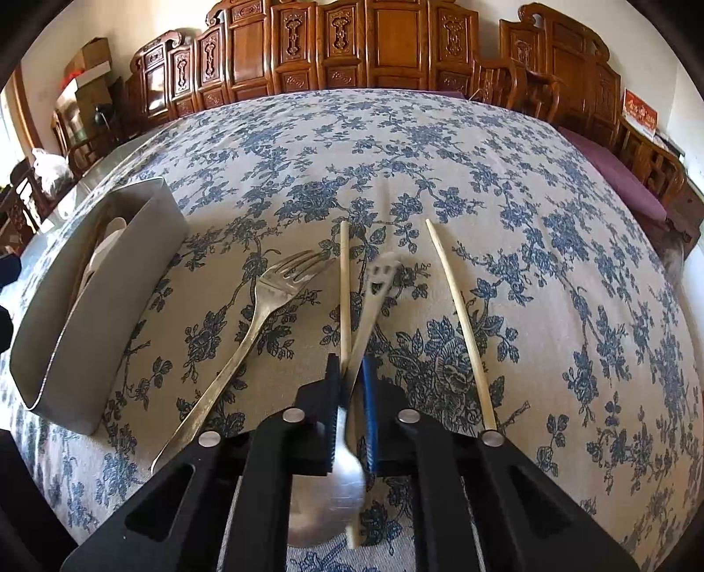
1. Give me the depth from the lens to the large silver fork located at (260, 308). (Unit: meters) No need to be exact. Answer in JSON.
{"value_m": 0.14}
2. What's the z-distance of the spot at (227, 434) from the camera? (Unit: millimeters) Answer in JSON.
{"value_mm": 113}
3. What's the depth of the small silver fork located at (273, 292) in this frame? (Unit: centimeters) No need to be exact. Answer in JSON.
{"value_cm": 14}
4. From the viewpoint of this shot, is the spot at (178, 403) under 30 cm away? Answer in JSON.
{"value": true}
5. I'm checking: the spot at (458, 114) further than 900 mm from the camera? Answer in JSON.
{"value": false}
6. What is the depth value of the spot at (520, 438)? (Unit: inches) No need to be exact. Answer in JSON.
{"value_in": 4}
